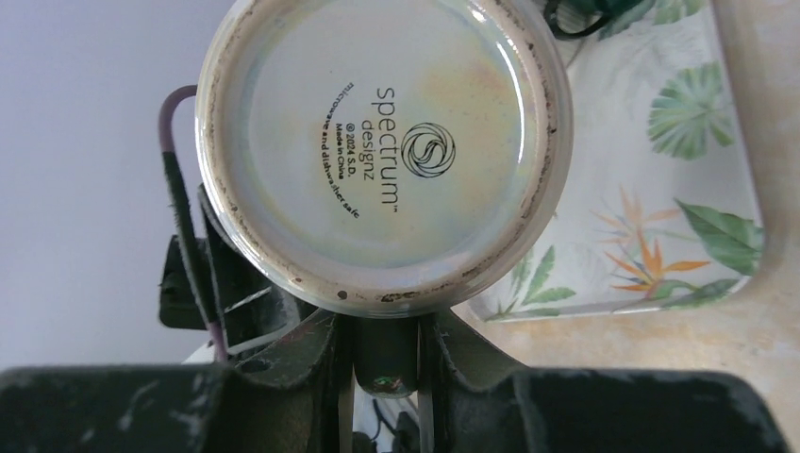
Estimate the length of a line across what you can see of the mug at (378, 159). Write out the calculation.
True size: about 8.1 cm
Edges: (199, 159), (569, 159)
Size in the image = 569 - 199 = 370 px
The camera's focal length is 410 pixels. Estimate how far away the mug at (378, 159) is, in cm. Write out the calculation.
Depth = focal length * true size / size in the image = 410 * 8.1 / 370 = 9.0 cm
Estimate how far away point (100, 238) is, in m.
0.603
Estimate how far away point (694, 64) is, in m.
0.298
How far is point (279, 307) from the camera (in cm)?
21.4
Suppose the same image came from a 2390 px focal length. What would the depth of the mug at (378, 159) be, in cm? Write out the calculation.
Depth = focal length * true size / size in the image = 2390 * 8.1 / 370 = 52.3 cm
